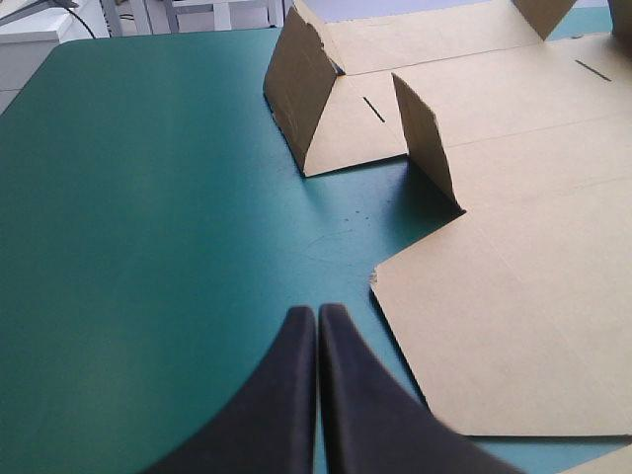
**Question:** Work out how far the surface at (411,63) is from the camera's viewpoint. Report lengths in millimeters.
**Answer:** 611 millimeters

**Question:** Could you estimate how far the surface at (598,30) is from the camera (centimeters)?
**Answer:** 66.9 centimeters

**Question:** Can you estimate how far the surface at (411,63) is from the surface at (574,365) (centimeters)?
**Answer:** 42.0 centimeters

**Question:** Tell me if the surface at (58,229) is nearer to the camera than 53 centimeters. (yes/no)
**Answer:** Yes

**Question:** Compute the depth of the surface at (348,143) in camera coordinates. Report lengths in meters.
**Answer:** 0.486 meters

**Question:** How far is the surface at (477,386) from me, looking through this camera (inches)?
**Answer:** 11.4 inches

